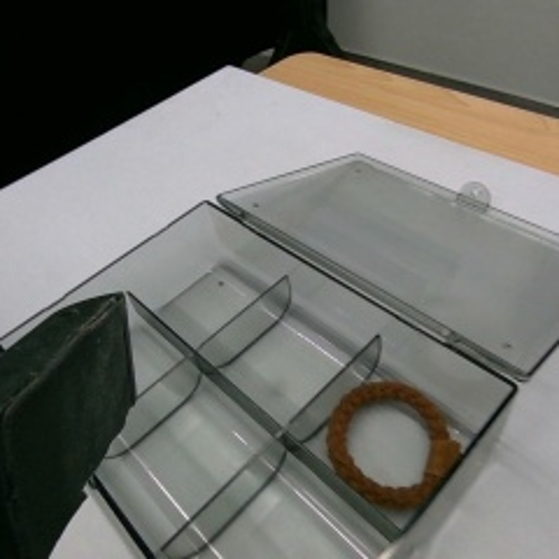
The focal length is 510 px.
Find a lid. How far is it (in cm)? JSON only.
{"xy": [492, 282], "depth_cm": 26.2}
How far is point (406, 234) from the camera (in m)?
0.294
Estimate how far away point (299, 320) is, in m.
0.258
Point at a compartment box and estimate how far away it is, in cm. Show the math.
Pixel: (296, 289)
Edge pixels: (114, 507), (528, 224)
Size in the image = sqrt((528 - 114)**2 + (507 - 224)**2) = 501 px
Actual size ~ 25.1 cm
Distance = focal length * actual size / size in the image = 510 * 25.1 / 501 = 25.6 cm
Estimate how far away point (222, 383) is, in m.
0.227
